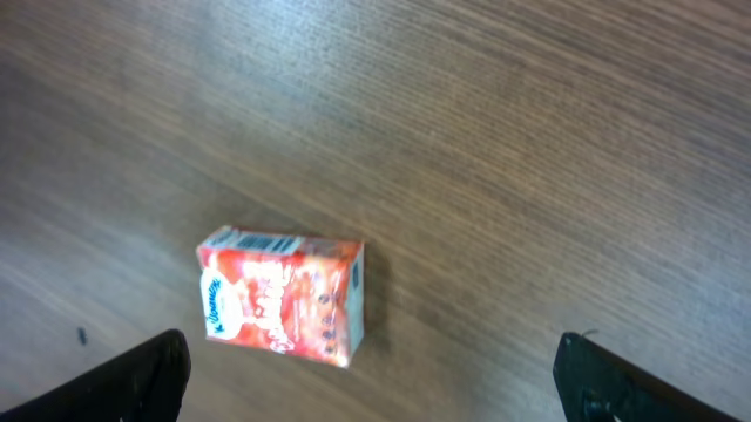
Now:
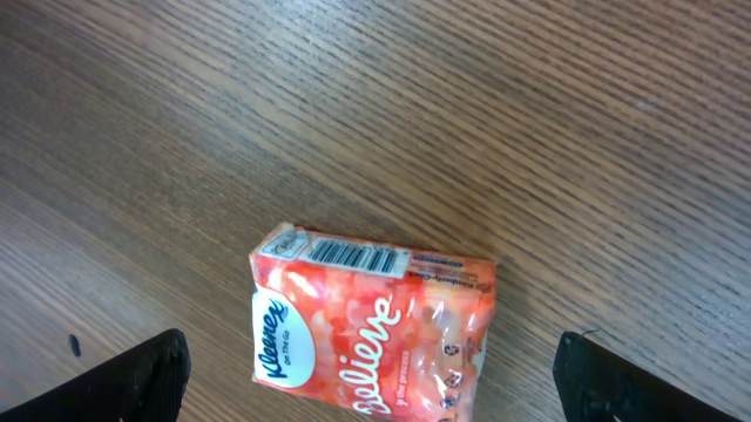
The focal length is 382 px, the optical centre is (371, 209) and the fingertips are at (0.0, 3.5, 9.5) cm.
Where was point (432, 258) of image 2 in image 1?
[317, 241]
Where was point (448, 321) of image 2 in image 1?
[318, 280]
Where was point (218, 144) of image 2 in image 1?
[177, 174]
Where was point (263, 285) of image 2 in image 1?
[206, 267]
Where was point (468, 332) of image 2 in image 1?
[332, 286]
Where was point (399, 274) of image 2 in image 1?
[290, 252]
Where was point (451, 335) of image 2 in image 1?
[321, 289]
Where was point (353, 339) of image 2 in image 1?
[262, 297]
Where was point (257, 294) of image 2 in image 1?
[203, 274]
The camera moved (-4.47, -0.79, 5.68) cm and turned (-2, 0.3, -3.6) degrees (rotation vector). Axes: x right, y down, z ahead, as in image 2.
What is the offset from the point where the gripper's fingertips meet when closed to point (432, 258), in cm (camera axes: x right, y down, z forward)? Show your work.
In image 1: (317, 241)
Lens distortion: small
Corrected for the turn = (317, 241) rotated by (2, -0.3, 3.6) degrees = (314, 224)
Shift in x = 314 - 432 = -118 px
Pixels from centre = 314 - 371 = -57 px
Depth = (focal length · move right - pixels from centre · move ahead) / shift = (382 · (-4.47) - (-57) · 5.68) / (-118) = (-1707.54 - (-323.76)) / (-118) = -1383.78 / (-118) = 11.7 cm
Right of the camera = (x - centre x) · depth / focal length = (432 - 371) · 11.7 / 382 = 1.9 cm
Down from the camera = (y - centre y) · depth / focal length = (258 - 209) · 11.7 / 382 = 1.5 cm
From the fingertips = (right, down, depth) - fingertips = (1.9, 1.5, 11.7) - (0.0, 3.5, 9.5) = (1.9, -2.0, 2.2) cm
Would closing now pinch that exact spot? no
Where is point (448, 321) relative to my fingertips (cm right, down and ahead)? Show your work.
In image 1: (318, 280)
Lens distortion: small
Corrected for the turn = (318, 280) rotated by (2, -0.3, 3.6) degrees = (312, 263)
Shift in x = 312 - 448 = -136 px
Pixels from centre = 312 - 371 = -59 px
Depth = (focal length · move right - pixels from centre · move ahead) / shift = (382 · (-4.47) - (-59) · 5.68) / (-136) = (-1707.54 - (-335.12)) / (-136) = -1372.42 / (-136) = 10.1 cm
Right of the camera = (x - centre x) · depth / focal length = (448 - 371) · 10.1 / 382 = 2.0 cm
Down from the camera = (y - centre y) · depth / focal length = (321 - 209) · 10.1 / 382 = 3.0 cm
From the fingertips = (right, down, depth) - fingertips = (2.0, 3.0, 10.1) - (0.0, 3.5, 9.5) = (2.0, -0.5, 0.6) cm
Would closing now pinch that exact spot? maybe
